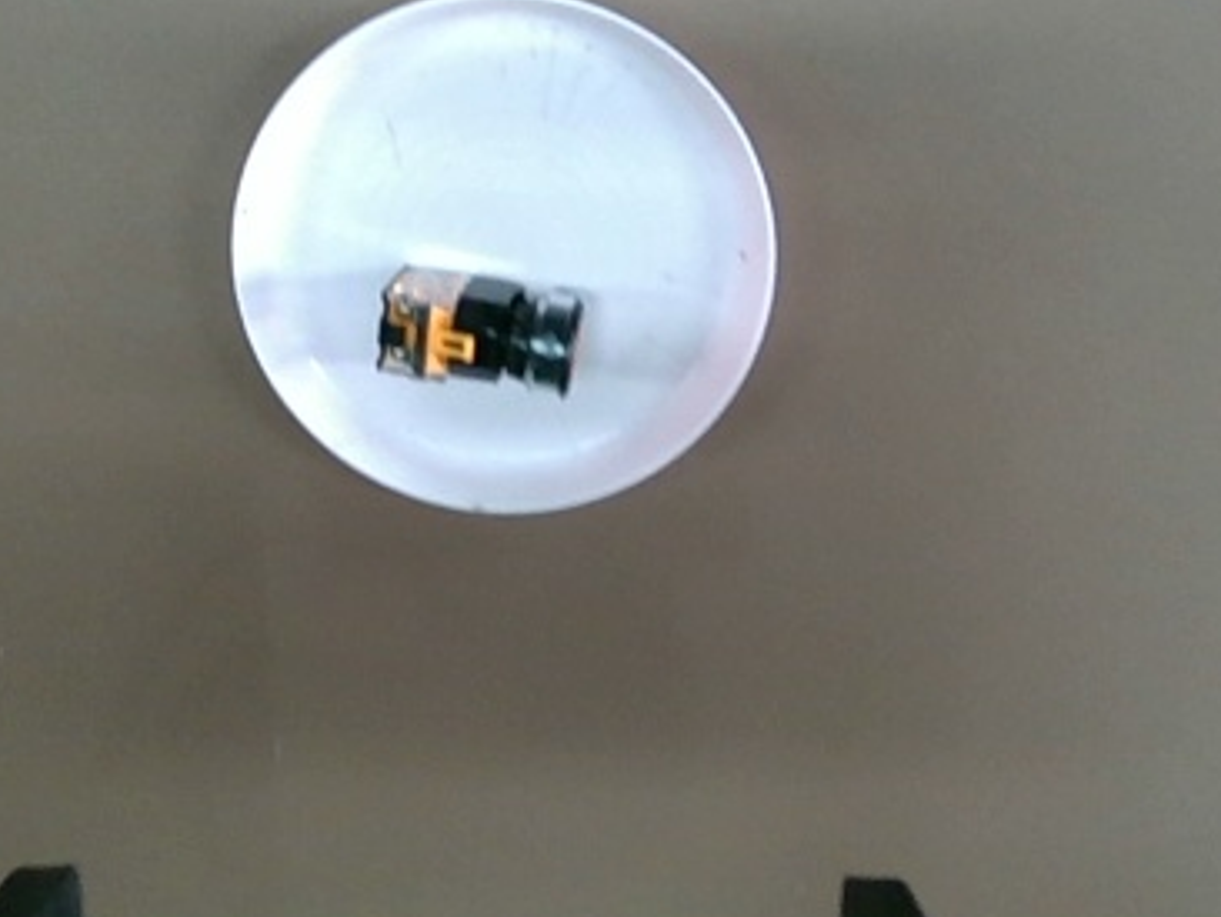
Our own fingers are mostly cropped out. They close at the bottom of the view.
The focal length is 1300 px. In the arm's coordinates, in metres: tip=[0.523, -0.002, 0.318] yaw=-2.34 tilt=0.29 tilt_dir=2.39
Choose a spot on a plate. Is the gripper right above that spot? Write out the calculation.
Plate: at (518, 135)
Going straight down, the gripper lands at: (511, 254)
Error right in the image ≈ 0.004 m
Error up in the image ≈ 0.042 m
Image right, in the arm's axes = (cos(yaw), sin(yaw)) = (cos(-2.34), sin(-2.34)) = (-0.696, -0.718)
Image up, in the arm's axes = (-sin(yaw), cos(yaw)) = (0.718, -0.696)
Move = error right × image right + error up × image up = 0.004 × (-0.696, -0.718) + 0.042 × (0.718, -0.696) = (0.027, -0.032) m
Goal = tip + move = (0.523, -0.002) + (0.027, -0.032) = (0.550, -0.034) m
Length of the move = √(0.027² + (-0.032)²) = 0.042 m
Lined up (within 0.02 m)? 0.042 ≥ 0.02, so no
